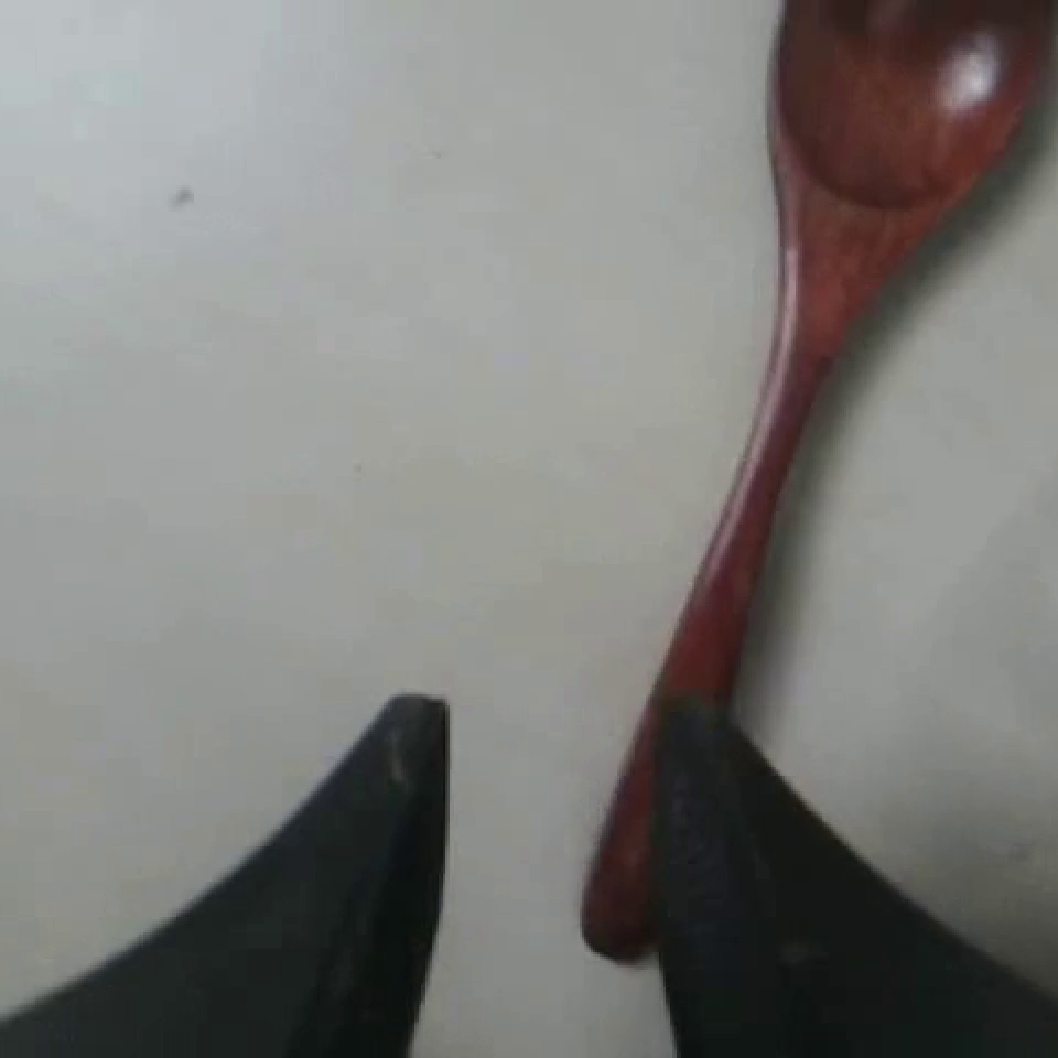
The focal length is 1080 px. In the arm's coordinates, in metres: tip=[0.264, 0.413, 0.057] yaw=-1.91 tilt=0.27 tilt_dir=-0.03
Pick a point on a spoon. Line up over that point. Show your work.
Spoon: pixel (900, 98)
Going straight down, the gripper lands at: (584, 634)
Gap right in the picture ≈ 0.047 m
Gap up in the picture ≈ 0.087 m
Picture right, in the arm's axes = (cos(yaw), sin(yaw)) = (cos(-1.91), sin(-1.91)) = (-0.333, -0.943)
Picture up, in the arm's axes = (-sin(yaw), cos(yaw)) = (0.943, -0.333)
Move = gap right · picture right + gap up · picture up = 0.047 · (-0.333, -0.943) + 0.087 · (0.943, -0.333) = (0.066, -0.073) m
New position = tip + move = (0.264, 0.413) + (0.066, -0.073) = (0.330, 0.340) m
Length of the move = √(0.066² + (-0.073)²) = 0.098 m
Lined up before moving (within 0.02 m)? 0.098 ≥ 0.02, so no
